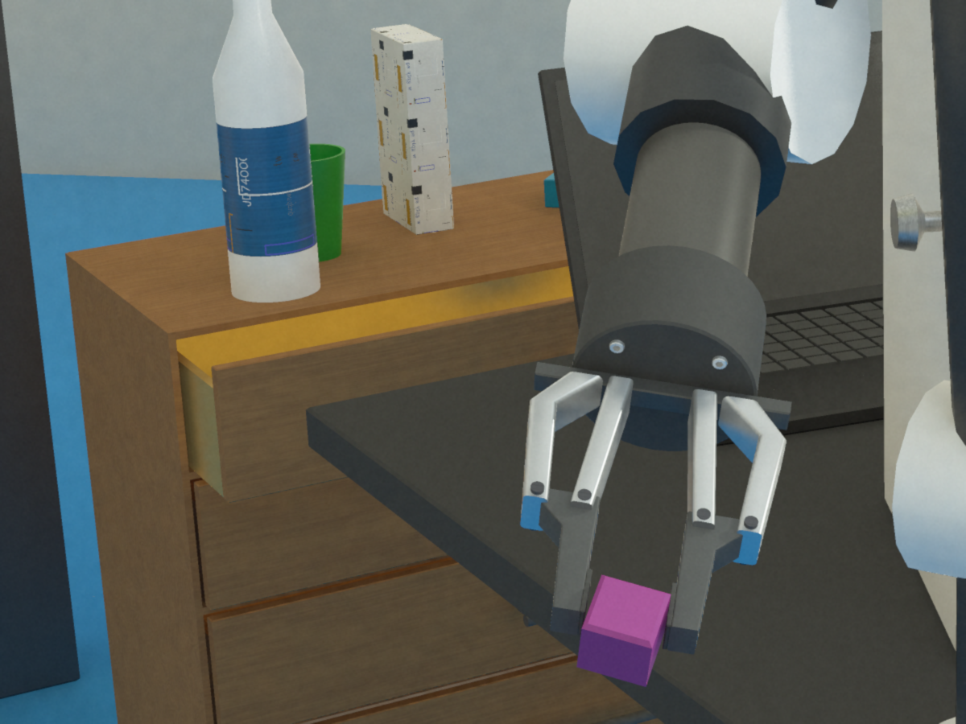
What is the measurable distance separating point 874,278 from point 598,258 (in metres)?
0.21

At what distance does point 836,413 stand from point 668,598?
0.83m

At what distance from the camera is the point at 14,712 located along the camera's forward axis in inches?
109.64

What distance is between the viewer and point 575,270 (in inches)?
68.35

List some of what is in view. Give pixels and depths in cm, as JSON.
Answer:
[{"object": "cube", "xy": [623, 631], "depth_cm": 74.4}]

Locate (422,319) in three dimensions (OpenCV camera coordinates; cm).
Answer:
(-5.8, -4.0, 235.5)

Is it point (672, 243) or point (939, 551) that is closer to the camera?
point (672, 243)

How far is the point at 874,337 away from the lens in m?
1.70

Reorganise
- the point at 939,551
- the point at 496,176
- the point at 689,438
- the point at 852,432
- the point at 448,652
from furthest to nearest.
the point at 496,176 > the point at 448,652 > the point at 852,432 > the point at 939,551 > the point at 689,438

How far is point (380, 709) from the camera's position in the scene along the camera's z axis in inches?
86.29

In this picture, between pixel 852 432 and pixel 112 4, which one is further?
pixel 112 4

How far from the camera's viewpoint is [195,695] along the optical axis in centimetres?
214.6

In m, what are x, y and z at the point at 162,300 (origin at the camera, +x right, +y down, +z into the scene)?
(-0.273, -0.052, 2.112)

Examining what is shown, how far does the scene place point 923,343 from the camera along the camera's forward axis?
4.227ft

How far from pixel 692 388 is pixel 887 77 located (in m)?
0.57

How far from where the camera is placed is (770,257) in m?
1.77

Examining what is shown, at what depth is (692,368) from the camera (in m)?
0.82

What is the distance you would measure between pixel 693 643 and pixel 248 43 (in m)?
1.35
